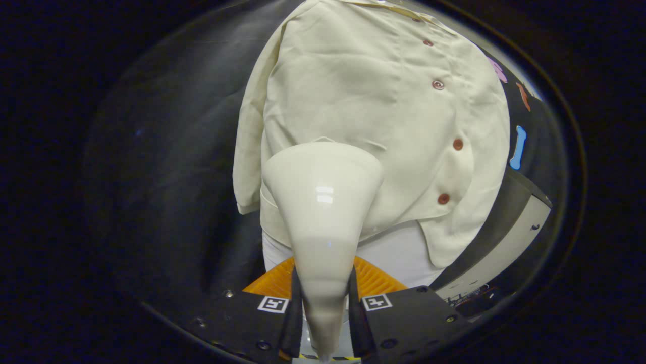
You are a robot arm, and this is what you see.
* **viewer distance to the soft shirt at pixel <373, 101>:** 12 centimeters
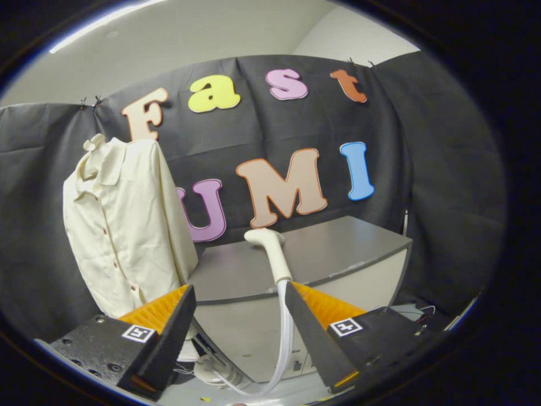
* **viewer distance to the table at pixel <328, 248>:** 46 centimeters
